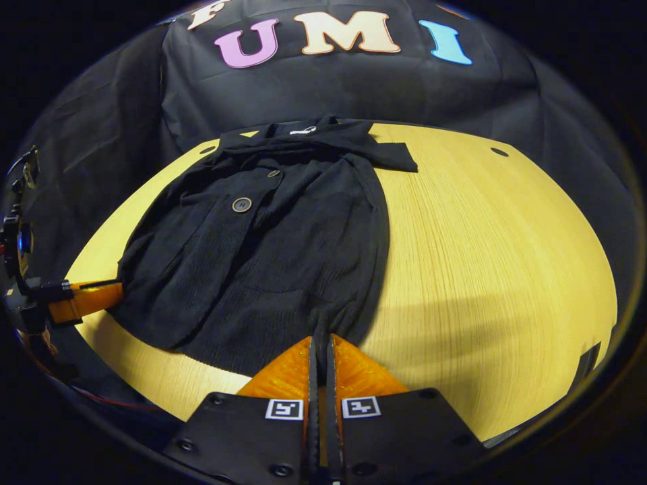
Query: The fabric @ (x=266, y=255) — depth? A rough figure will do. Use a full sentence.
Result: From where the picture was taken, the fabric @ (x=266, y=255) is about 0.19 m away.
Query: How far off is pixel (x=455, y=254) from the fabric @ (x=266, y=255)? A rough figure will do. Use a full sentence.
Result: As the crow flies, the fabric @ (x=266, y=255) to pixel (x=455, y=254) is 0.17 m.
Query: How far is pixel (x=273, y=164) from pixel (x=217, y=327)? A rough figure will do. Use a full sentence.
Result: Taking depth into account, pixel (x=273, y=164) and pixel (x=217, y=327) are 0.27 m apart.
Query: Which object lies further away from the lens, pixel (x=162, y=161) or pixel (x=273, y=164)? Use a full sentence.
Result: Looking at pixel (x=162, y=161) and pixel (x=273, y=164), the one further back is pixel (x=162, y=161).
